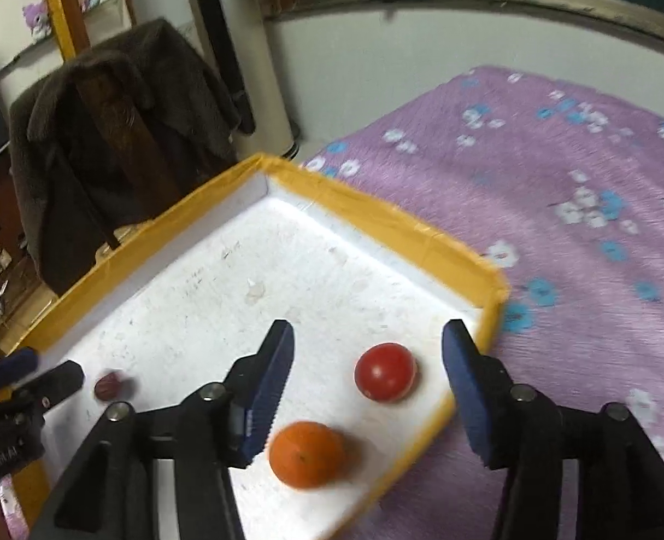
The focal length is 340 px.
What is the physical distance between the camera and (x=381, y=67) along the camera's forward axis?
51.98 inches

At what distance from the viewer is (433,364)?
17.5 centimetres

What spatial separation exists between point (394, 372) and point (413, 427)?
3.4 centimetres

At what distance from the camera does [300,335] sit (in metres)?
0.202

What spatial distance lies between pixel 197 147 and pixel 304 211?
779 millimetres

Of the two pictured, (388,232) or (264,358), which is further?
(388,232)

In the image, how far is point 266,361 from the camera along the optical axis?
0.314 ft

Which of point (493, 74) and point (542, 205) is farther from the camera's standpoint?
point (493, 74)

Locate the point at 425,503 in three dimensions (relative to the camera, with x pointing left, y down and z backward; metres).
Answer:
(-0.041, 0.114, -0.129)

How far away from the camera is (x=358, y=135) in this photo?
360 millimetres

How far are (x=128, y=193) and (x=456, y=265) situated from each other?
867 millimetres

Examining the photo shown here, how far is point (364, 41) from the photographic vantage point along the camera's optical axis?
1270mm

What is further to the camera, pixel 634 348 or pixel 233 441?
pixel 634 348

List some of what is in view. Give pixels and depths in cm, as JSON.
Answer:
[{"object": "tall fan heater", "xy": [228, 14], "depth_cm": 122.9}, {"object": "red tomato", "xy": [385, 371], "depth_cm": 15.4}, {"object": "bedspread", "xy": [616, 211], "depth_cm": 21.4}, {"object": "dark red date-like fruit", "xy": [111, 386], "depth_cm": 18.0}]

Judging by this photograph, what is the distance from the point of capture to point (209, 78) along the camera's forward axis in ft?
2.635

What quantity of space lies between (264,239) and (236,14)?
1.637 meters

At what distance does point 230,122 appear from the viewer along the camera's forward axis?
0.909 m

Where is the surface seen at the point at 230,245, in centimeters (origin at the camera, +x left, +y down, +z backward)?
(8.2, -1.9, -26.1)
